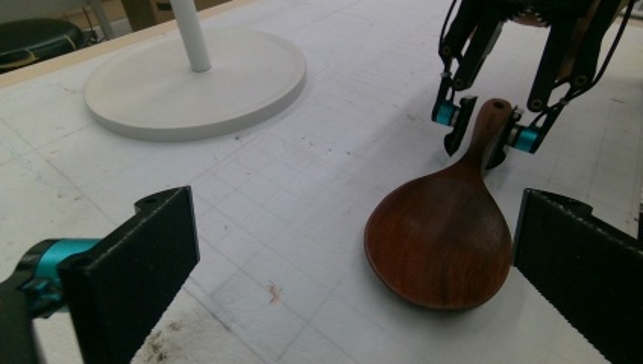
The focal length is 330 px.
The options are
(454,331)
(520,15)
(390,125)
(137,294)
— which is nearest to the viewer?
(137,294)

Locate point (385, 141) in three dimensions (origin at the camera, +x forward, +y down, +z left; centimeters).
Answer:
(25.7, -3.1, -5.0)

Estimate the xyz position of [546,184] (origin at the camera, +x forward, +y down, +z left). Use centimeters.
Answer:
(22.5, 0.1, -15.5)

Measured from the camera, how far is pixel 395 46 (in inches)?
15.42

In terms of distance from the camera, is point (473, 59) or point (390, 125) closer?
point (473, 59)

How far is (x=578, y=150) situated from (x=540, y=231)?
22.2 centimetres

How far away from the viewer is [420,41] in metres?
0.402

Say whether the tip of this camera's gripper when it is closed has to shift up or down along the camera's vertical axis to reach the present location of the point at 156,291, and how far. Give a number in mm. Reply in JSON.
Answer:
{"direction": "down", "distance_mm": 17}

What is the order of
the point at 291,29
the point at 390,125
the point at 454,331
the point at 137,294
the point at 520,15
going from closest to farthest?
the point at 137,294 → the point at 454,331 → the point at 520,15 → the point at 390,125 → the point at 291,29

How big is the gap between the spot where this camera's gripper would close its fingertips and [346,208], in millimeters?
96

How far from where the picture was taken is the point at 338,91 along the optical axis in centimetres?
31.4

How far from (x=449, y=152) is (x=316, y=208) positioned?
0.338 feet

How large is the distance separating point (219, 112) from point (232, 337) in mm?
178

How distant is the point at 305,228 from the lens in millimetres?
197

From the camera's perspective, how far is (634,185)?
0.224 meters

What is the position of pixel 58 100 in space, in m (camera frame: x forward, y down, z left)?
(0.304, -0.076, 0.245)

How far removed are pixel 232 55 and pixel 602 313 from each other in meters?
0.355

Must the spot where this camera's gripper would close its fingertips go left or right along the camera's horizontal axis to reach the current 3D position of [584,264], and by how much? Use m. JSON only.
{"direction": "right", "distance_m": 0.048}

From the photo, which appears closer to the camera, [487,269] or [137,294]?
[137,294]

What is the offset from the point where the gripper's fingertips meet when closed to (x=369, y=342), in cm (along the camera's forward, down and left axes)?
(3.7, 6.6, -1.2)

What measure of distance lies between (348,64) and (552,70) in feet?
0.692

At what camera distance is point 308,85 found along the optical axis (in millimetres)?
321

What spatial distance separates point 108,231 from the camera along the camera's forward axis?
0.643ft

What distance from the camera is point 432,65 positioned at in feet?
1.165

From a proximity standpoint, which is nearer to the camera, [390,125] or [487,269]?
[487,269]

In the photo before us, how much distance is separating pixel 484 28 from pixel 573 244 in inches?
6.64

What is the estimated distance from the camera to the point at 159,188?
22.1cm
